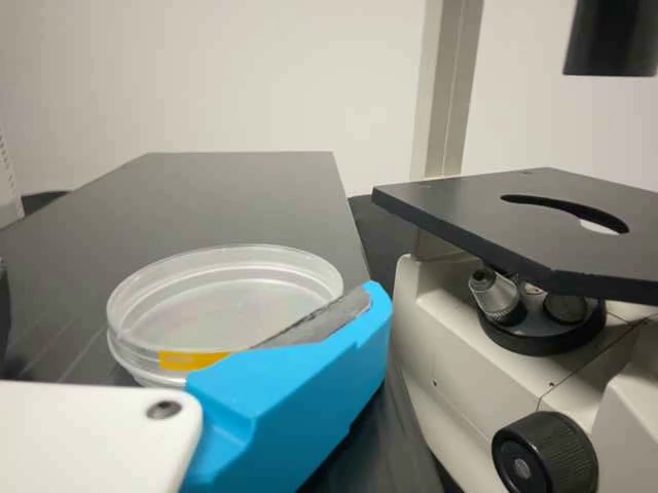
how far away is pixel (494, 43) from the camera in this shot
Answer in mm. ~933 mm
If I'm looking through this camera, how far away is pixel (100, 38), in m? ~0.927 m
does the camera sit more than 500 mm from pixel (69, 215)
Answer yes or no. No
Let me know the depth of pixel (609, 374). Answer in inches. ~10.0 in
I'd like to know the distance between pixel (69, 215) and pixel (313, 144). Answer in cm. ~70.9 cm
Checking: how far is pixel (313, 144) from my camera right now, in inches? ~39.7 in
